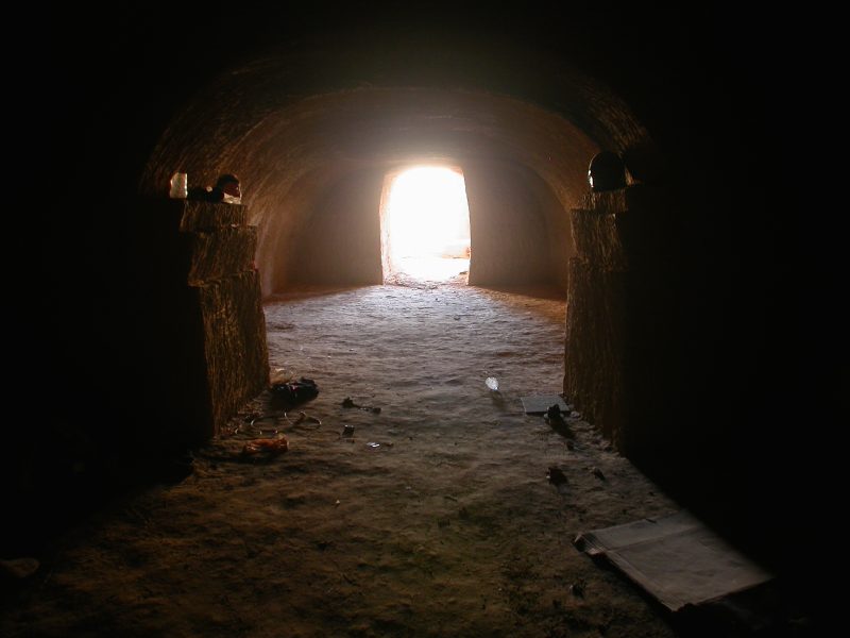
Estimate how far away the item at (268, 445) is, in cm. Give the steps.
Edge pixels: (241, 449), (289, 444)
True size ≈ 28.1 cm
Size in the image = √((289 - 241)² + (449 - 444)²) = 48 px
Focal length ≈ 930 px
Depth = focal length × true size / size in the image = 930 × 28.1 / 48 = 544.4 cm
